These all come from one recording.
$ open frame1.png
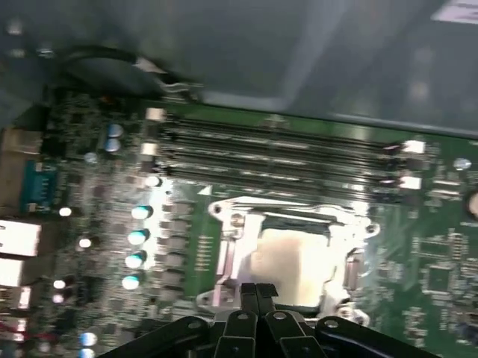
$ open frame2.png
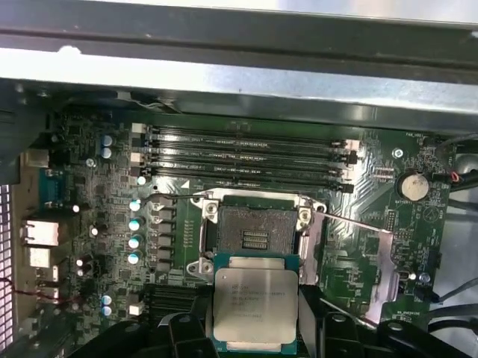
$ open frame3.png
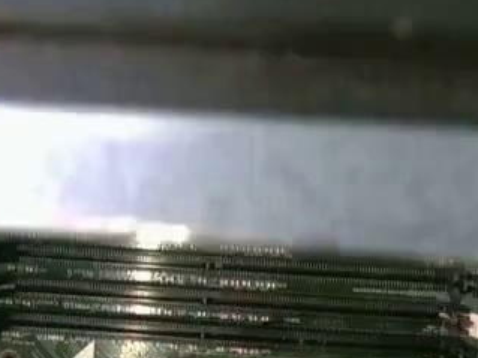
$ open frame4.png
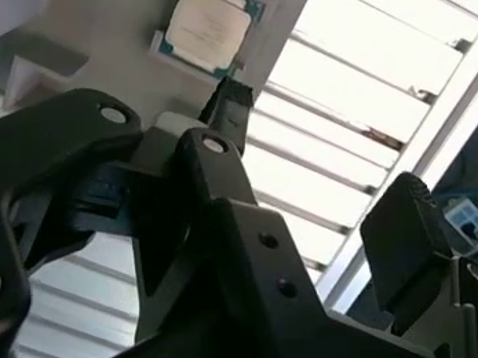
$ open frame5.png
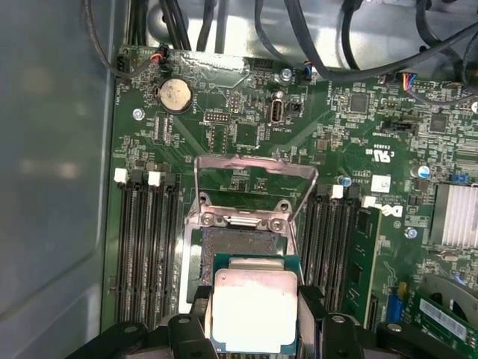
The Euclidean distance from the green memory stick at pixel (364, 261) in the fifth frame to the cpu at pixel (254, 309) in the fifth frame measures 0.081 meters.
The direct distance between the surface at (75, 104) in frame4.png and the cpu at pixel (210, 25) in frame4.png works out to 0.233 meters.
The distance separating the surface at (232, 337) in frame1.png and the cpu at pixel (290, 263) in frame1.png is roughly 0.088 meters.
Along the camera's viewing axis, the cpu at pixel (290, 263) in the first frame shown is 0.175 meters out.
